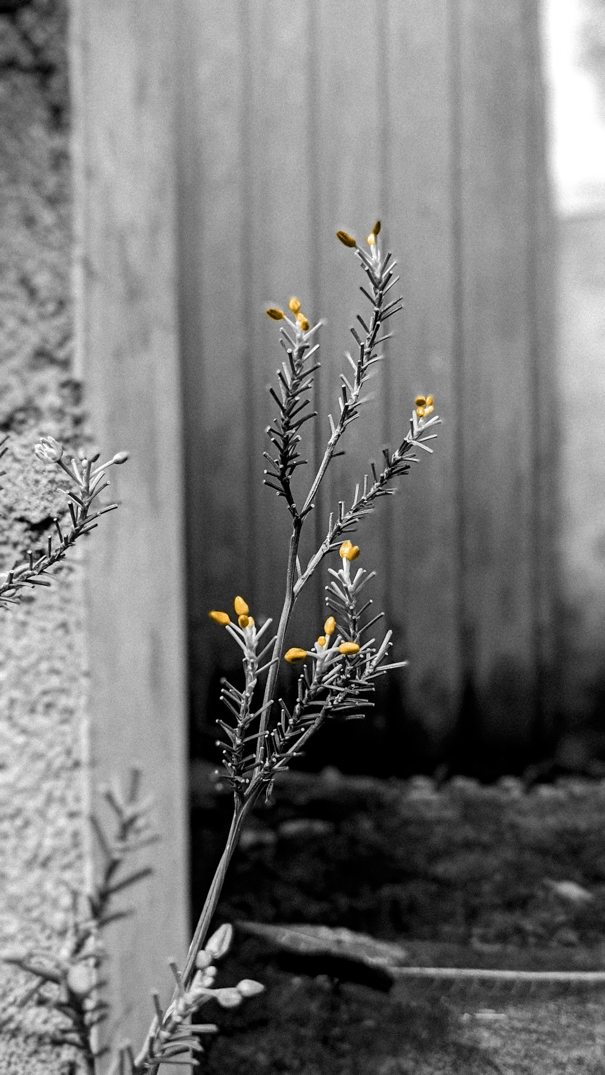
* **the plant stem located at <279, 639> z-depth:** 0.36 meters
